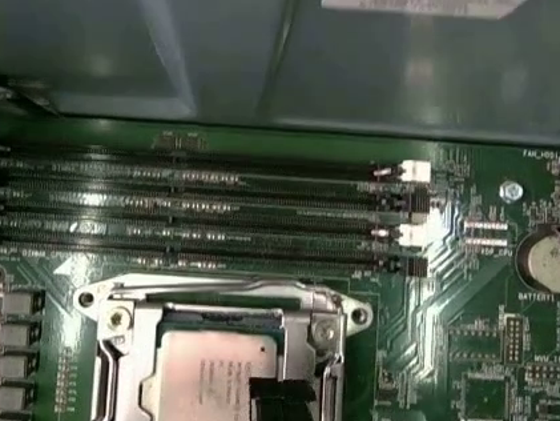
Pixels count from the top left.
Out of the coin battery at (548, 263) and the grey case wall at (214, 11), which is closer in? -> Going with the grey case wall.
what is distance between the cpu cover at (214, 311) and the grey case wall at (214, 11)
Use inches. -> The distance is about 4.4 inches.
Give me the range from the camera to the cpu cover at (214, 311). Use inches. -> 7.0 inches.
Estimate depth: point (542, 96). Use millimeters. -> Point (542, 96) sits about 137 millimeters away.
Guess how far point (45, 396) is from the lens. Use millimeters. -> Somewhere near 177 millimeters.
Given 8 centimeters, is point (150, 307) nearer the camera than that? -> no
